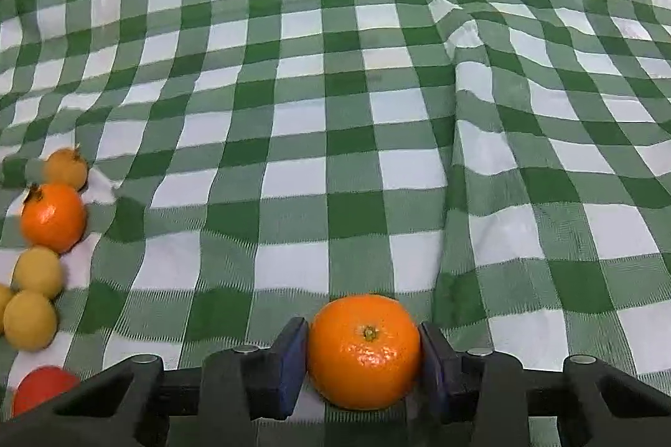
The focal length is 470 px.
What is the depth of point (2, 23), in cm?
33.6
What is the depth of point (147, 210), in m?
0.226
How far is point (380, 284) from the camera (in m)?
0.190
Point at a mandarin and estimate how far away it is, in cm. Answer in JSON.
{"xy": [363, 351], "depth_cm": 12.2}
